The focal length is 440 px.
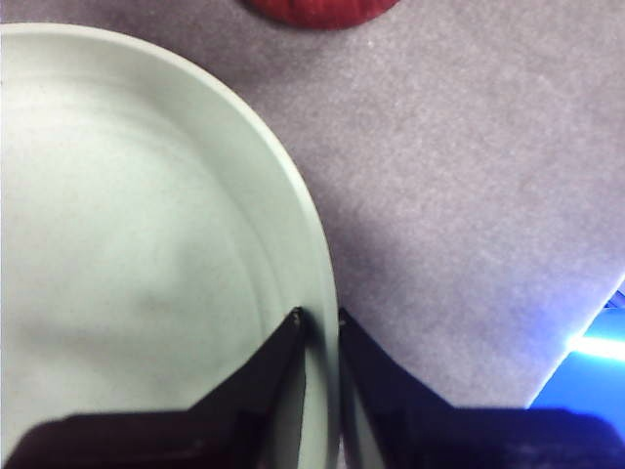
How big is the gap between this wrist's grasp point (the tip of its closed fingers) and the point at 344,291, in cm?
1.3

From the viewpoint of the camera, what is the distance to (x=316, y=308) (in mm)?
116

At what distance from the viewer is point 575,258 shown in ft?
0.451

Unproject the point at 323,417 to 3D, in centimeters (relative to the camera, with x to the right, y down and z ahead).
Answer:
(0.1, 4.6, 11.2)

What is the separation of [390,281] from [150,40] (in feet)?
0.341

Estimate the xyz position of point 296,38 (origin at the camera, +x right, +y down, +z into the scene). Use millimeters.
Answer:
(-7, -61, 137)

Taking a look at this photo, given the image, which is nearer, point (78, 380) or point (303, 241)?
point (303, 241)

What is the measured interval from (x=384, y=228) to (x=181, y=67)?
0.074m

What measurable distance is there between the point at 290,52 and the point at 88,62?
0.192ft

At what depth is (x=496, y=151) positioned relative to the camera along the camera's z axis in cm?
13.8

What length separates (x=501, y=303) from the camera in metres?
0.137

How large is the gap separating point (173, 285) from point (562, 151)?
0.129 m

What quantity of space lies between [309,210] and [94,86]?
7.8cm

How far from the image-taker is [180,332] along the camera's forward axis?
0.142 m

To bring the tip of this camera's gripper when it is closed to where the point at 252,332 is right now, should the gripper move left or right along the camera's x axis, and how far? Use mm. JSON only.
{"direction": "left", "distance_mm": 21}

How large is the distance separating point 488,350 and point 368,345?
0.171 ft

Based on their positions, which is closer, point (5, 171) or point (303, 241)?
point (303, 241)

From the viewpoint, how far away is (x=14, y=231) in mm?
140

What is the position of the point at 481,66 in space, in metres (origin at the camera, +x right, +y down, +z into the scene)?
(0.050, -0.052, 0.138)

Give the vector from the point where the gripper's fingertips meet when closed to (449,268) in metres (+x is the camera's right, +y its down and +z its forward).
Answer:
(0.040, -0.017, 0.004)

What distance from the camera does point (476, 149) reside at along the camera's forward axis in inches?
5.41

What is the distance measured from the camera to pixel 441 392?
137 millimetres

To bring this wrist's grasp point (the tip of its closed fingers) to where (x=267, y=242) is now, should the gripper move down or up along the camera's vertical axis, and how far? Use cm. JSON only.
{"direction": "up", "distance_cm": 2.5}

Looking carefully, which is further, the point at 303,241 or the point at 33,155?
the point at 33,155

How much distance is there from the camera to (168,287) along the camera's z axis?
0.143 m
